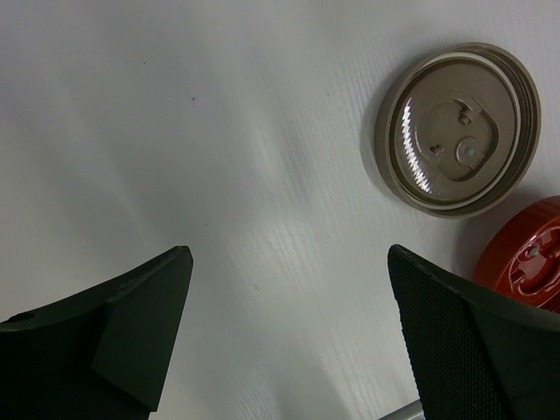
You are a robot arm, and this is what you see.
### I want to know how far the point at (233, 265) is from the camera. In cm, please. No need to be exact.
24

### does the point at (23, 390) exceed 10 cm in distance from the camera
nope

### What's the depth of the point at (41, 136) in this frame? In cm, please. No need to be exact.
20

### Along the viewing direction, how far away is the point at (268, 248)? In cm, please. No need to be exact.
24

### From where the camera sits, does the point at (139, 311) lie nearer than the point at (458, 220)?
yep

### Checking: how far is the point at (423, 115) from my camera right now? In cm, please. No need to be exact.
23

